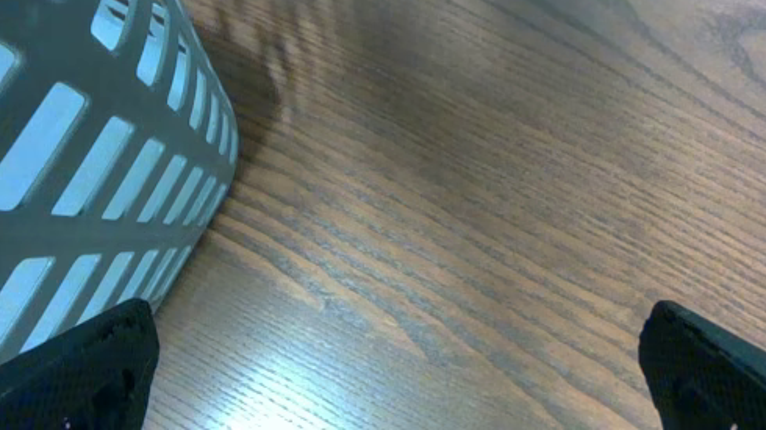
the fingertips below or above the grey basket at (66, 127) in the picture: below
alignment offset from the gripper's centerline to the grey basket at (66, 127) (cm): left: 6.4 and up: 3.3
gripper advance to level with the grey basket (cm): 1.9
